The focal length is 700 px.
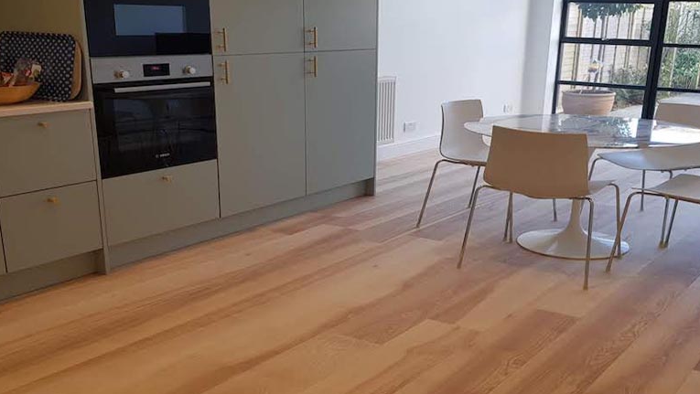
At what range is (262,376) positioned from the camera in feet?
8.28

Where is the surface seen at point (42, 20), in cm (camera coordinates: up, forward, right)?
(79, 328, -136)

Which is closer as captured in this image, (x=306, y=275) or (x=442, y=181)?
(x=306, y=275)

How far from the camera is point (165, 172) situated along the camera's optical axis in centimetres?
363

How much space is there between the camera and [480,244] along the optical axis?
389cm

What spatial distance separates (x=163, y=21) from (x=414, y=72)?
10.3ft

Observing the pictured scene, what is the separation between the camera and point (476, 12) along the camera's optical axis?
6929mm

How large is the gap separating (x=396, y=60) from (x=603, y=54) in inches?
126

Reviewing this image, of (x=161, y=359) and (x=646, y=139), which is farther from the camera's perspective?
(x=646, y=139)

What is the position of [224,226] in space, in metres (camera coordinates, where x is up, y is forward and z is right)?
(-0.17, 4.08, -0.70)

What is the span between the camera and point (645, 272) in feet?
11.3

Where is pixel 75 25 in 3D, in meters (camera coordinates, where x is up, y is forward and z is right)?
(0.75, 3.18, -1.19)

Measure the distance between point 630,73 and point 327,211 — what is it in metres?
4.88

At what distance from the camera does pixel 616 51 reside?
7.77m

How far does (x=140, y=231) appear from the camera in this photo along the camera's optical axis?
3.59 m

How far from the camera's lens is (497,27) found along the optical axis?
7355 mm

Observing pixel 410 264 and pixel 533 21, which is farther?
pixel 533 21

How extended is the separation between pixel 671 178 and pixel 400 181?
224cm

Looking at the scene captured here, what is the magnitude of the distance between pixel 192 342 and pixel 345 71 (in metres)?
2.22

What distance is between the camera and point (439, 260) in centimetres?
365

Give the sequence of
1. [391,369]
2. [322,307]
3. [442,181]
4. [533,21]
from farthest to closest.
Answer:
1. [533,21]
2. [442,181]
3. [322,307]
4. [391,369]

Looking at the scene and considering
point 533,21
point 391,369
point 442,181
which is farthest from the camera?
point 533,21

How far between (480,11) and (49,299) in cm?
518
